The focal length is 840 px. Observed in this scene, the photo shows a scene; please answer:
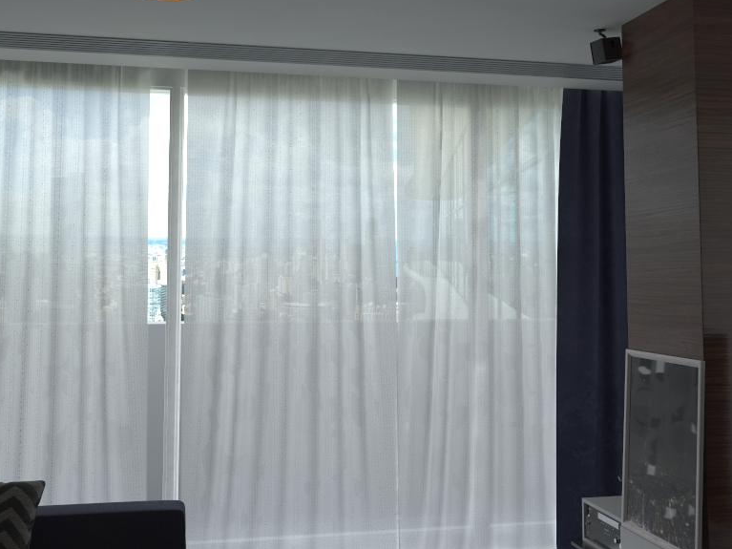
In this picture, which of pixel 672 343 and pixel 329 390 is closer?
pixel 672 343

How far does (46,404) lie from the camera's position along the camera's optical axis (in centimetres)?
416

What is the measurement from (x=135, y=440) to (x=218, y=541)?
2.15 ft

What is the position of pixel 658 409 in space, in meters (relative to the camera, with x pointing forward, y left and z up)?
(3.28, -1.11, -0.51)

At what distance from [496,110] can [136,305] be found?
222 centimetres

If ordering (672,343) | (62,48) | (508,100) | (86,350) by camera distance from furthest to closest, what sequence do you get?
(508,100), (86,350), (62,48), (672,343)

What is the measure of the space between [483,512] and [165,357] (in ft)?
6.15

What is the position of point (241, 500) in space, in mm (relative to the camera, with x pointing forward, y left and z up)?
(4355, 632, -1145)

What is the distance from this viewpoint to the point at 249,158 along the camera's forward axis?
4343 millimetres

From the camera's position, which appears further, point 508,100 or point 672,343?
point 508,100

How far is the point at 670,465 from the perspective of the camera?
319 cm

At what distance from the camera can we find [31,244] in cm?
413

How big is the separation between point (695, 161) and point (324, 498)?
8.28 ft

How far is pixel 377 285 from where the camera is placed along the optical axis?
4.48 metres

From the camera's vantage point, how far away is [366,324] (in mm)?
4504

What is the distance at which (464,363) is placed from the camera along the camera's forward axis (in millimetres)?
4587

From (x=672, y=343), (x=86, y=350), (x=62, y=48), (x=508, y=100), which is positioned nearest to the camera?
(x=672, y=343)

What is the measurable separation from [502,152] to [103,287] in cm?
225

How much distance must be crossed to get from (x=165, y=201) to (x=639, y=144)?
238 centimetres

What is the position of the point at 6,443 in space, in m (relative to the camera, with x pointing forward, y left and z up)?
(4.14, 1.76, -0.82)

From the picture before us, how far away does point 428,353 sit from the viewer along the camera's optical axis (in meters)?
4.50

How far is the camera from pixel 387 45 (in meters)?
3.80

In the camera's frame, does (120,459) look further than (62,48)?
Yes
